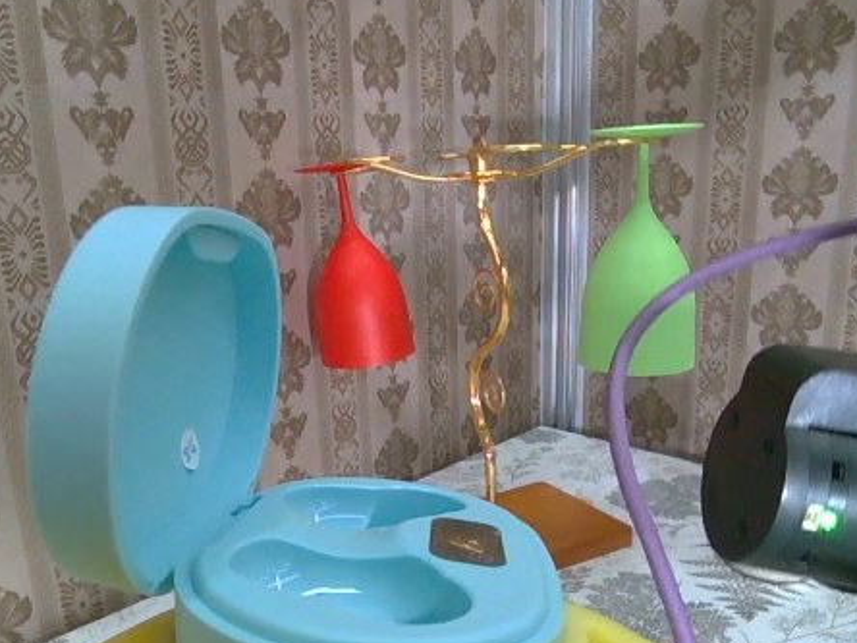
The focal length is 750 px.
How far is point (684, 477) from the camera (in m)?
0.784
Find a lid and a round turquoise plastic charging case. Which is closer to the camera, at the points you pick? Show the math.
Lid: at (155, 362), depth ≈ 8.8 cm
Round turquoise plastic charging case: at (369, 622), depth ≈ 6.7 cm
Comparison: 6.7 < 8.8
Closer to the camera: round turquoise plastic charging case
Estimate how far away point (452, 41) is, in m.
0.773
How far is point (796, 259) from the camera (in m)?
0.756
